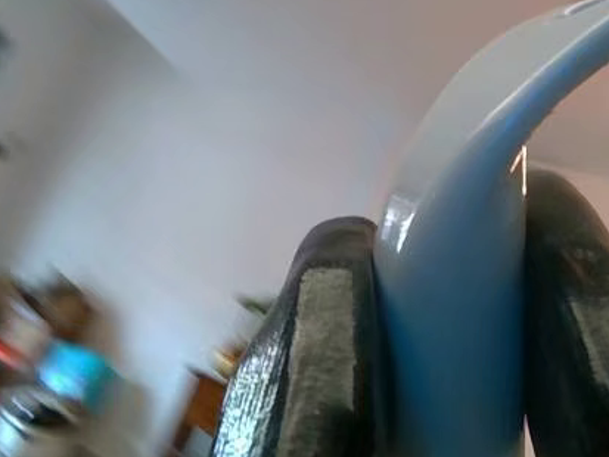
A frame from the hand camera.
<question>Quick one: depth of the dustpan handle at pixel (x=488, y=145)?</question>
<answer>67 mm.</answer>
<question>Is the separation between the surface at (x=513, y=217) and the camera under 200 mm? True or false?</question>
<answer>True.</answer>
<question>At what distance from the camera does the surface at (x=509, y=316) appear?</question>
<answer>73 mm.</answer>
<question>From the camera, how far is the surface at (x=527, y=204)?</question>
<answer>74 mm.</answer>
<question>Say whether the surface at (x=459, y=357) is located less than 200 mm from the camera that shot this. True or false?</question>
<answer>True.</answer>
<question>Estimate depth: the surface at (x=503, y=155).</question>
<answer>67 mm.</answer>
